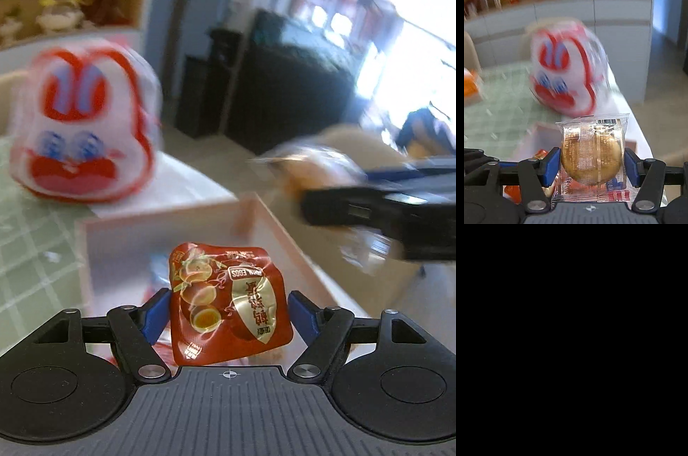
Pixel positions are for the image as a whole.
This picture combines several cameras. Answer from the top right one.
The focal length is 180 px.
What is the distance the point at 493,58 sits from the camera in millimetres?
1379

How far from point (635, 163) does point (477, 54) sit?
161.1 centimetres

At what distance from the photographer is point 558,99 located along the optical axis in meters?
0.43

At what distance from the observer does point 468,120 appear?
488 mm

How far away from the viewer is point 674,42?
2.66m

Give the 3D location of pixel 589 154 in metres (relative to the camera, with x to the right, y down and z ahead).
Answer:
(0.010, 0.031, 0.131)

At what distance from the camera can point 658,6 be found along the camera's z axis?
261.9 cm

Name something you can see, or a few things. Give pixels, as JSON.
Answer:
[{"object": "clear-wrapped round cake", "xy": [592, 158]}]

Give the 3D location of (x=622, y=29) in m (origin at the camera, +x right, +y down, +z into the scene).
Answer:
(0.334, -0.606, 1.225)

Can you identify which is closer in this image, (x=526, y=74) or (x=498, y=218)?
(x=498, y=218)

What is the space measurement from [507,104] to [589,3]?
0.98 metres

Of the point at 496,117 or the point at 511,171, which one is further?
the point at 496,117

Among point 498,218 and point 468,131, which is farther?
point 468,131

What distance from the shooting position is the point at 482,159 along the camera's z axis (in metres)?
0.20

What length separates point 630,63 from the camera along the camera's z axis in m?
1.41

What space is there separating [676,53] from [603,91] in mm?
2648

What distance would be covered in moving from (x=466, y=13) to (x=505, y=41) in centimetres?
52.5

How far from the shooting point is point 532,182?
73 millimetres
